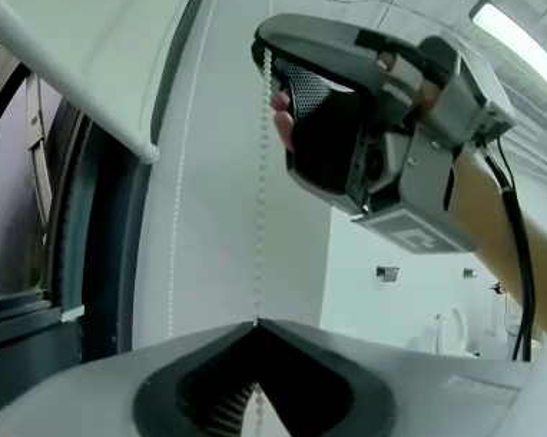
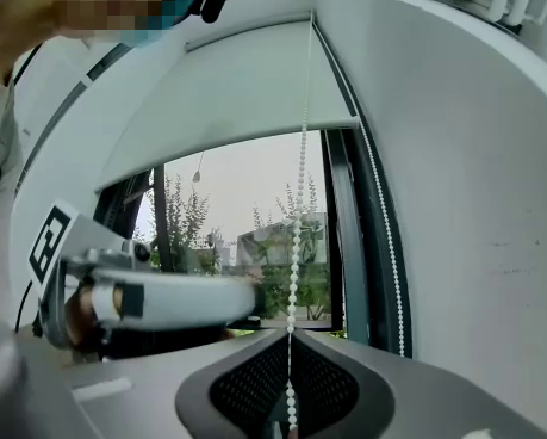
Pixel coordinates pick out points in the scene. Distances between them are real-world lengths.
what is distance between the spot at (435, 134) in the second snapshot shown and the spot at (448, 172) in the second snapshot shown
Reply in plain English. Going straight from the spot at (435, 134) in the second snapshot shown to the spot at (448, 172) in the second snapshot shown covers 1.6 in.
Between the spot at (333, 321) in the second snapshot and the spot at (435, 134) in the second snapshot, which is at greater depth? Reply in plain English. In terms of distance to the camera, between the spot at (333, 321) in the second snapshot and the spot at (435, 134) in the second snapshot the larger belongs to the spot at (333, 321) in the second snapshot.
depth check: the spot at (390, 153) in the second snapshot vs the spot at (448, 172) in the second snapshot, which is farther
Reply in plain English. Between the spot at (390, 153) in the second snapshot and the spot at (448, 172) in the second snapshot, the more distant from the lens is the spot at (390, 153) in the second snapshot.
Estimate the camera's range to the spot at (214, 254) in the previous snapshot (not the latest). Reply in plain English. Looking through the camera, the spot at (214, 254) in the previous snapshot (not the latest) is about 9.4 in away.
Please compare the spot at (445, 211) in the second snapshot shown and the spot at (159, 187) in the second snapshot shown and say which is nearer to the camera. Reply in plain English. Of the spot at (159, 187) in the second snapshot shown and the spot at (445, 211) in the second snapshot shown, the one nearer the lens is the spot at (445, 211) in the second snapshot shown.
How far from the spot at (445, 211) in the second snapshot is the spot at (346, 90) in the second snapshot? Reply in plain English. The 3D distance between the spot at (346, 90) in the second snapshot and the spot at (445, 211) in the second snapshot comes to 15.3 in.
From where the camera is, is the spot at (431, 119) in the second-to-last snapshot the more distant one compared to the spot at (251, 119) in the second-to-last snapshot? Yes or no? no
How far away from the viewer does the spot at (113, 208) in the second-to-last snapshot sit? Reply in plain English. The spot at (113, 208) in the second-to-last snapshot has a depth from the camera of 7.9 in.
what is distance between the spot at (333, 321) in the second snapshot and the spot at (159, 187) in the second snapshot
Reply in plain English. From the spot at (333, 321) in the second snapshot to the spot at (159, 187) in the second snapshot it is 32.2 in.
